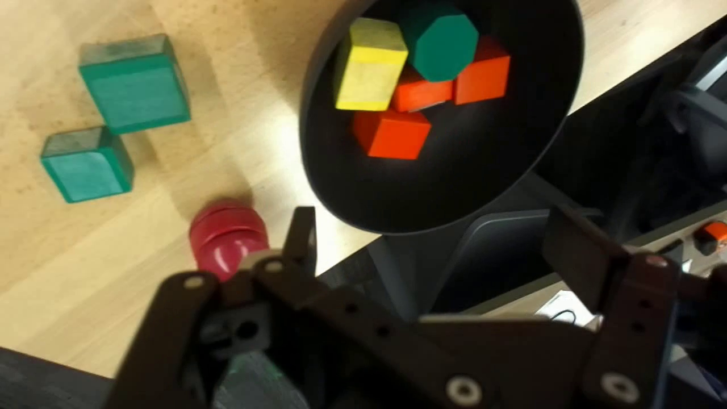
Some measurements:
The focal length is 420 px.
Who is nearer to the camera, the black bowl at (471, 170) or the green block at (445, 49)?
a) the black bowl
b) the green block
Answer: b
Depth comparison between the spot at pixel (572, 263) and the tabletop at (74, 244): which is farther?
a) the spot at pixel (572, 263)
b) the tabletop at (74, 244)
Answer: b
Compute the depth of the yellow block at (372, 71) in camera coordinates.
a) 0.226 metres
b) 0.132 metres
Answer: a
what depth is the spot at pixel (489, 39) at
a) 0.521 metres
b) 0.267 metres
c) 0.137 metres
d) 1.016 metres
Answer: b
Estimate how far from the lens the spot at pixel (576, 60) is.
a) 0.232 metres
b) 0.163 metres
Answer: a
